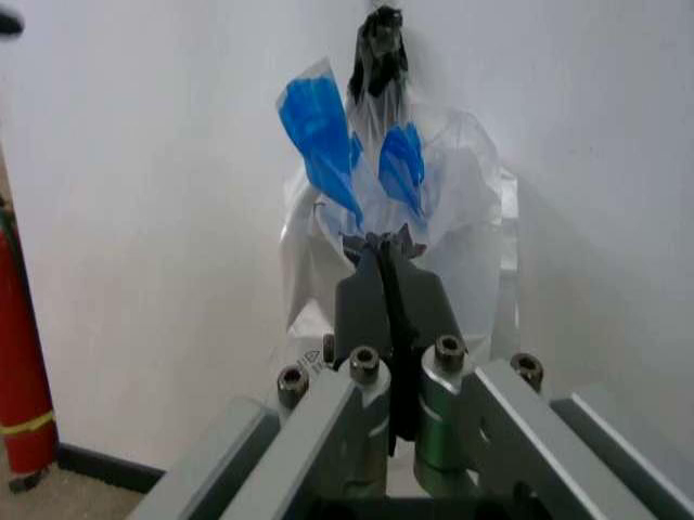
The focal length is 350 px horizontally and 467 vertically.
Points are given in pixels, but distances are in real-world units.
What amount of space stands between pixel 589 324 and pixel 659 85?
209mm

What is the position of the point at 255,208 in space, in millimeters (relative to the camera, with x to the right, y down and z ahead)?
(-135, -64, 547)

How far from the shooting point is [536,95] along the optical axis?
1.334 ft

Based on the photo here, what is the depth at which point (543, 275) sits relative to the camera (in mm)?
434

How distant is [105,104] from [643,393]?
2.816 feet

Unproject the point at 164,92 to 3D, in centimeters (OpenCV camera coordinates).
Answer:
(-28.7, -20.7, 56.5)

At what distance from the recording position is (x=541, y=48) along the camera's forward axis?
397 millimetres

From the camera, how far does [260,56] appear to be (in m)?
0.504

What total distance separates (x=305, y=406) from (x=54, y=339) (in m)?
0.922

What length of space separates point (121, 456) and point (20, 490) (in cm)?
24.1

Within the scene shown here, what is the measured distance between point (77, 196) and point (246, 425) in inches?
30.43

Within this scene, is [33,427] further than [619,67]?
Yes

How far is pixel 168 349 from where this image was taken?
0.650 metres

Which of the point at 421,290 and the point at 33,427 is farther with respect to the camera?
the point at 33,427

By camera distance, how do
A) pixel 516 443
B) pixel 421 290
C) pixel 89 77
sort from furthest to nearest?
pixel 89 77 → pixel 421 290 → pixel 516 443

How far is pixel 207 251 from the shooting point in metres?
0.587

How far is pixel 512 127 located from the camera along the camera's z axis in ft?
1.376

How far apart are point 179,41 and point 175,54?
1.7 cm

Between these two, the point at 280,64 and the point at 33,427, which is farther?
the point at 33,427

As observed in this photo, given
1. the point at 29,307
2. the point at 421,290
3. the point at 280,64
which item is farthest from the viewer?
the point at 29,307

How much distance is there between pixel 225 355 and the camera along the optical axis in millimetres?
611

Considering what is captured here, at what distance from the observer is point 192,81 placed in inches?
21.49

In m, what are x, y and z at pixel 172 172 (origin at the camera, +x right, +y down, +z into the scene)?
(-0.282, -0.114, 0.585)
